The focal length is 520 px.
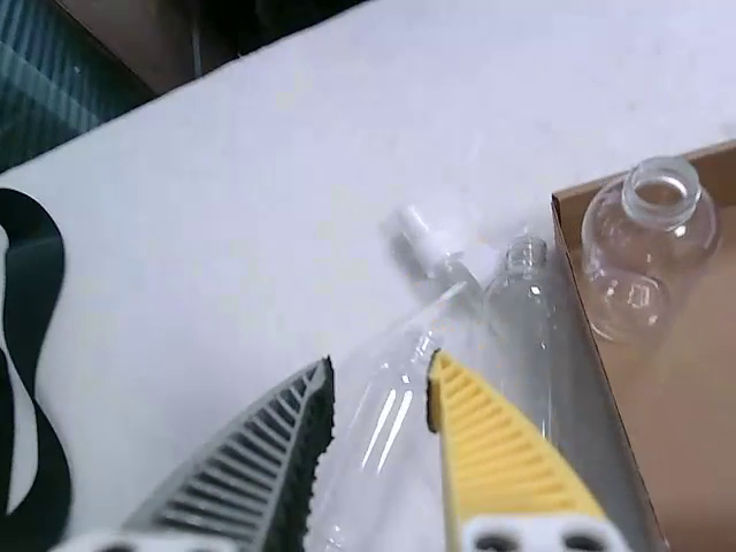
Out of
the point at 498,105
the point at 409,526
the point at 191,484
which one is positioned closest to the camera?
the point at 191,484

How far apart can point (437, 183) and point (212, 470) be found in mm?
272

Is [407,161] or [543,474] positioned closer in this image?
[543,474]

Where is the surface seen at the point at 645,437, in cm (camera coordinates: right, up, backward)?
(12.6, -7.3, -23.8)

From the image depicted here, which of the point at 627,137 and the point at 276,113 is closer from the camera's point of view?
the point at 627,137

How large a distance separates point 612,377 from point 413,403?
100mm

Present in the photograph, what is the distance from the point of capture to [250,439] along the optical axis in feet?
0.32

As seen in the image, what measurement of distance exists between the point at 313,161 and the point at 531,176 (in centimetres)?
15.5

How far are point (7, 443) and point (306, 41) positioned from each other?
0.38m

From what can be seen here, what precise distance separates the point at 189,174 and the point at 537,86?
269 mm

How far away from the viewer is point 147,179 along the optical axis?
431mm

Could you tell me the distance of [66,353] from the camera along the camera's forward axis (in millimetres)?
376

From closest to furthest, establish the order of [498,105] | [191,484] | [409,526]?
1. [191,484]
2. [409,526]
3. [498,105]

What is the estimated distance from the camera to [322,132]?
0.39 m

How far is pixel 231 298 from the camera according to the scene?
349 millimetres

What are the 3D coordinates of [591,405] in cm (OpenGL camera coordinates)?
(10.7, -6.1, -25.0)

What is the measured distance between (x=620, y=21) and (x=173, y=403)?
38.2 cm

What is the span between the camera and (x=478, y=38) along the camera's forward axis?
37.7 cm

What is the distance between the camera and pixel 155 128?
1.501 feet

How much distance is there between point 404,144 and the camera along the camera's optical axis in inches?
14.09

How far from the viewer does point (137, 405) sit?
0.34m

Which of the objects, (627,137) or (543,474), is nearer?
(543,474)

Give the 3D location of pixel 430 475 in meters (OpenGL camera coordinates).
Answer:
(0.031, -0.099, -0.261)
